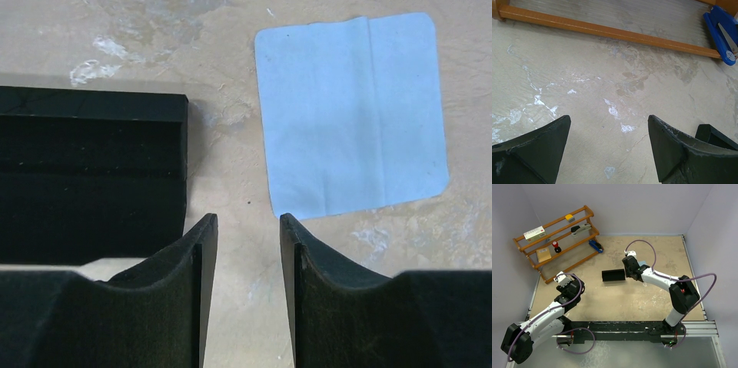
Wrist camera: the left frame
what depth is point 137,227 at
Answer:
That's 210 mm.
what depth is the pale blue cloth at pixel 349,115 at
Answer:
That's 217 mm.
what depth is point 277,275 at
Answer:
That's 229 mm.
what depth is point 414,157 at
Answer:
That's 226 mm.
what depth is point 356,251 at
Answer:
That's 233 mm.
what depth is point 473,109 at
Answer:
That's 225 mm.
